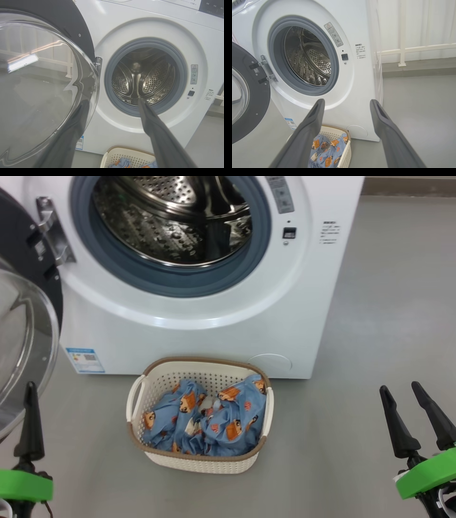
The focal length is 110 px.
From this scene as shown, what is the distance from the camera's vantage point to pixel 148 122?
7.7 cm

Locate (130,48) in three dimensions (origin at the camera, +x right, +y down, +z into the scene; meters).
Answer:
(0.070, -0.132, 0.437)

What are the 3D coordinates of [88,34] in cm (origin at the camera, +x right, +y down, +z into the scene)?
(-6.8, -14.5, 34.6)

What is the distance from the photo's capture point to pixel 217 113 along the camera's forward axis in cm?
130.6

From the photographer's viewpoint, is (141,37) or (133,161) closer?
(141,37)

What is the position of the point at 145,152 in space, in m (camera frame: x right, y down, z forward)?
(0.167, 0.341, 0.544)

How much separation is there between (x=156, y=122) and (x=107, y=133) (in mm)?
537

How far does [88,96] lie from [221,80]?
51.4 centimetres

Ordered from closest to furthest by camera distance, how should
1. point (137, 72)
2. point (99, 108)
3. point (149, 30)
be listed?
point (149, 30) < point (99, 108) < point (137, 72)

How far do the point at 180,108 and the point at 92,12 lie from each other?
1.732 feet

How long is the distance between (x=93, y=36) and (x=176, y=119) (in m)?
0.505

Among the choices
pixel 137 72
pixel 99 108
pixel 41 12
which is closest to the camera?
pixel 41 12

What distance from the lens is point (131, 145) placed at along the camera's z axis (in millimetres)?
570

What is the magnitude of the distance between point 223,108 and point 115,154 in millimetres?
1761

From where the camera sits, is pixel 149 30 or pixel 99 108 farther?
pixel 99 108

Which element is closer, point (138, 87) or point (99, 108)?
point (99, 108)

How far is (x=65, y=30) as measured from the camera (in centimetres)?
27.2

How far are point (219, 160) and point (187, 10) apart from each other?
100.8 cm

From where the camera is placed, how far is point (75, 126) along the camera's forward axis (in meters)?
0.079

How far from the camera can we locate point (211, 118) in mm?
1272

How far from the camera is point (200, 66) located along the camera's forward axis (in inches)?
17.05

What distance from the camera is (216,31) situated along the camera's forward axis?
0.373 m

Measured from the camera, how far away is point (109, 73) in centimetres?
47.8
